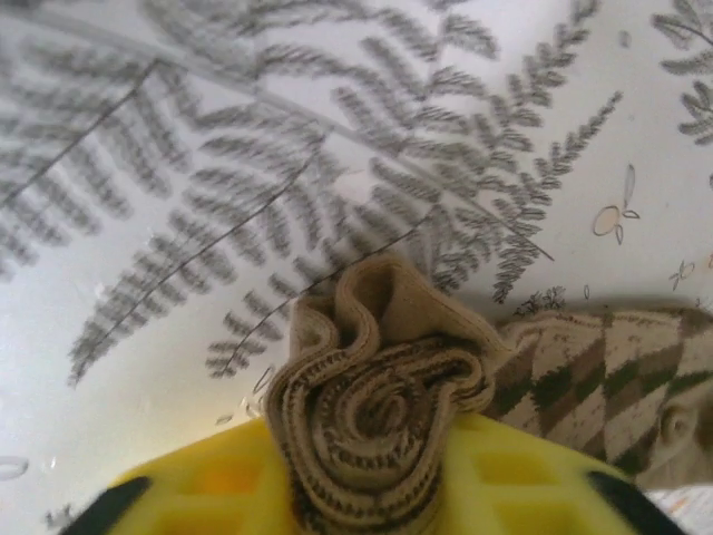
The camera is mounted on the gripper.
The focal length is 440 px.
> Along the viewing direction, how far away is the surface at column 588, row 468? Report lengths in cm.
The depth is 6.4 centimeters.
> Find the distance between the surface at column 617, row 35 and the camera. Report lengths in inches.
Roughly 3.1 inches from the viewpoint.
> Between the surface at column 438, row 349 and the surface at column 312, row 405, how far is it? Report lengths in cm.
roughly 2.5 centimeters
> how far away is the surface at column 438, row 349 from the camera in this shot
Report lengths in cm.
The camera is 7.9 centimeters from the surface at column 438, row 349.
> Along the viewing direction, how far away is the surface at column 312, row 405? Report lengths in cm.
Somewhere near 6.9 centimeters.
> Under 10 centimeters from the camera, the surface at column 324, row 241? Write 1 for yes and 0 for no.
1
